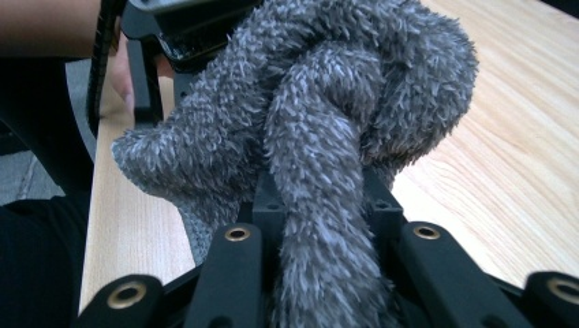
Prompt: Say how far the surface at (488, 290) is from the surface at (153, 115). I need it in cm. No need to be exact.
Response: 14 centimeters

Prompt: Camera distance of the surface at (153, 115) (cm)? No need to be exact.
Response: 14 centimeters

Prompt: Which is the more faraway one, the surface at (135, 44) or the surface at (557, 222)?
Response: the surface at (557, 222)

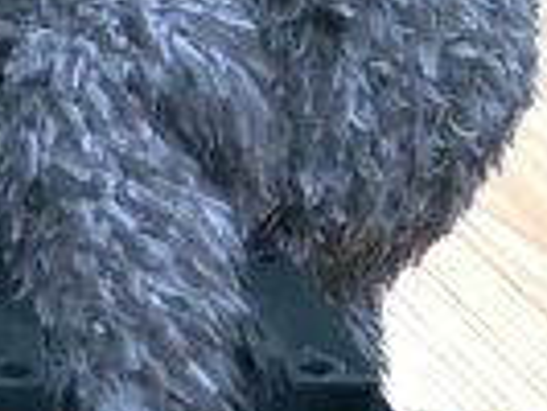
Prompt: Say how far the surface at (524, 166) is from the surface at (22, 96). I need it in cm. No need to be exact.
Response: 28 centimeters

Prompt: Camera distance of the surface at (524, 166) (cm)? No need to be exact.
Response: 34 centimeters

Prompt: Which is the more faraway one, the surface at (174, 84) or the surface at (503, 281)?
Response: the surface at (503, 281)

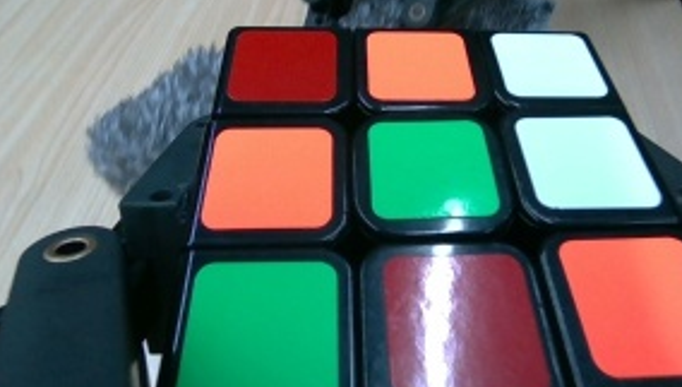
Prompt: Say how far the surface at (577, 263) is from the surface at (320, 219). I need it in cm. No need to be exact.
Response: 3 centimeters

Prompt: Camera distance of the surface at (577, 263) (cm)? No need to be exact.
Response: 7 centimeters

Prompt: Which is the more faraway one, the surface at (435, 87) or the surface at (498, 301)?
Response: the surface at (435, 87)

